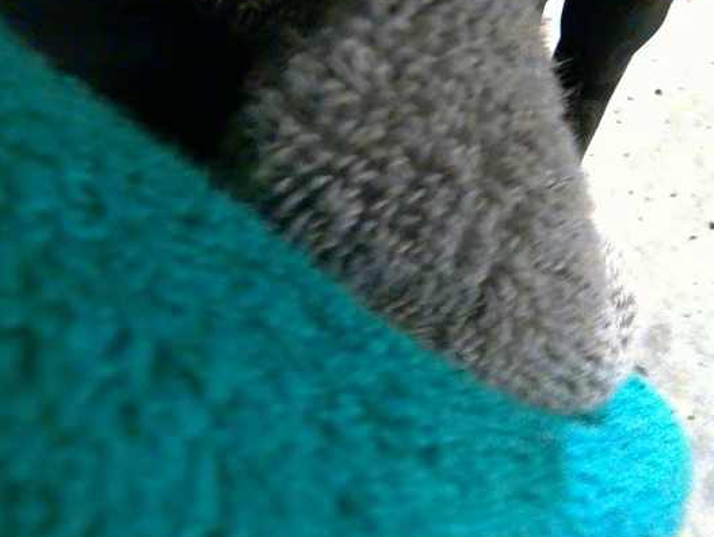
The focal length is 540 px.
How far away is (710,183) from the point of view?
480 mm

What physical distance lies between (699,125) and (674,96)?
0.114ft

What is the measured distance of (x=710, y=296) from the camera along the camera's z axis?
0.467 m

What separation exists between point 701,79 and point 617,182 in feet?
0.407

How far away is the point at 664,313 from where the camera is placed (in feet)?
1.545

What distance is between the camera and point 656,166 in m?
0.490

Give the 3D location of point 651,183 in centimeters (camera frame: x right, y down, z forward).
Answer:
(26.7, -7.7, 48.8)

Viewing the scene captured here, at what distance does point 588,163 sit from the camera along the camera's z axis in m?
0.500

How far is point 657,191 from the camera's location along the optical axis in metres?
0.486

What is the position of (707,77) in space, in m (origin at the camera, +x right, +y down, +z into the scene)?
(0.323, -0.176, 0.494)

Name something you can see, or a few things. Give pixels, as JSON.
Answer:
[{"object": "grey fleece cloth", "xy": [454, 182]}, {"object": "teal cloth", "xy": [184, 412]}]

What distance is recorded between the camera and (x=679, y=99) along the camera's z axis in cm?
49.5

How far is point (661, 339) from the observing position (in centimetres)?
46.8
